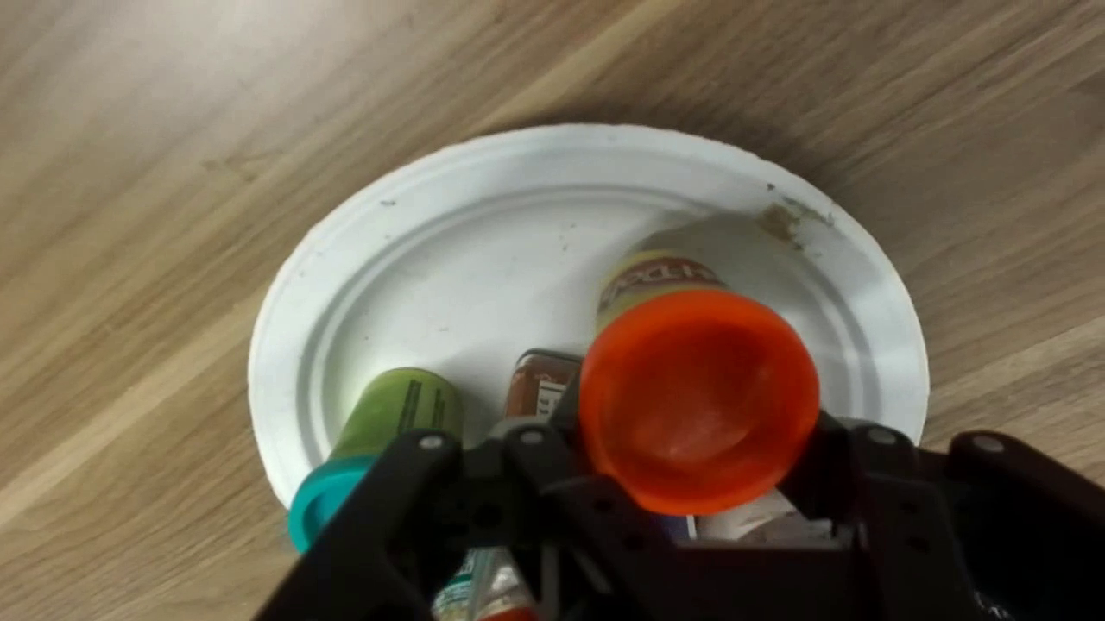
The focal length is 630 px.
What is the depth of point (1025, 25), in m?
0.156
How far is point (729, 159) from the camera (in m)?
0.156
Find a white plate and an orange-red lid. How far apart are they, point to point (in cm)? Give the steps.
White plate: at (438, 279), depth ≈ 19.9 cm
Orange-red lid: at (700, 376), depth ≈ 14.1 cm
Offset across the image ≈ 7.4 cm
Depth offset = 19.9 − 14.1 = 5.8 cm
Distance = √(offset across the image² + depth offset²) = √(7.4² + 5.8²) = 9.4 cm
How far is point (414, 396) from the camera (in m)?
0.206
